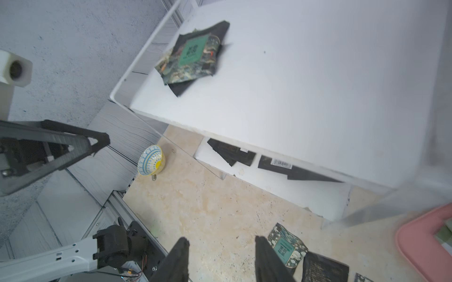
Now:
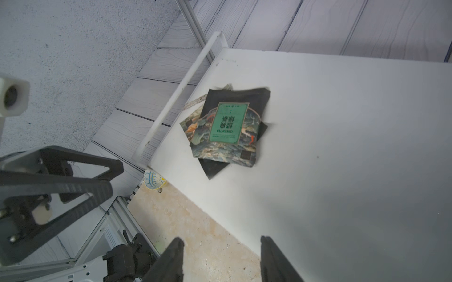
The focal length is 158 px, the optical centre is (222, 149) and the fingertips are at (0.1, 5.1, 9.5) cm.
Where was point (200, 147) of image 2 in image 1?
[169, 74]
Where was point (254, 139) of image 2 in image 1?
[213, 54]
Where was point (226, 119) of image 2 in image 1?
[191, 48]
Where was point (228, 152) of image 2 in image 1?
[192, 68]
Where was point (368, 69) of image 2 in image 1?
out of view
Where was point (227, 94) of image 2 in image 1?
[193, 33]
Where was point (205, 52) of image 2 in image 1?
[171, 11]
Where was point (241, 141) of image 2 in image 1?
[203, 58]
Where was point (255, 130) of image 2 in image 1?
[215, 48]
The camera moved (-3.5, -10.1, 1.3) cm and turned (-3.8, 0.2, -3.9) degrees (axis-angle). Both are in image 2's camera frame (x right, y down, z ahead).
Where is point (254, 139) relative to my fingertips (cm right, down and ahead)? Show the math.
Match in image 1: (213, 54)
Lens distortion: small
Corrected for the turn = (213, 54) rotated by (3.8, -0.2, 3.9) degrees = (219, 39)
Disparity in y = 39 - 139 = -100 px
Pixels from centre = 39 - 149 = -110 px
Depth = (focal length * move down - pixels from centre * move ahead) / disparity = (158 * (-10.1) - (-110) * 1.3) / (-100) = (-1595.8 - (-143)) / (-100) = -1452.8 / (-100) = 14.5 cm
Right of the camera = (x - centre x) * depth / focal length = (254 - 222) * 14.5 / 158 = 2.9 cm
Down from the camera = (y - centre y) * depth / focal length = (139 - 149) * 14.5 / 158 = -0.9 cm
From the fingertips = (right, down, depth) - fingertips = (2.9, -0.9, 14.5) - (0.1, 5.1, 9.5) = (2.8, -6.0, 5.0) cm
Between the fingers? no
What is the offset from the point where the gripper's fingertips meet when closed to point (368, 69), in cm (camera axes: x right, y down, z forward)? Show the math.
Match in image 1: out of view, so can't triangulate
Depth: about 14.4 cm
Right of the camera: about 13.3 cm
Down from the camera: about -6.8 cm
From the fingertips = (right, down, depth) - fingertips = (13.3, -6.8, 14.4) - (0.1, 5.1, 9.5) = (13.2, -11.9, 4.9) cm
Between the fingers? no
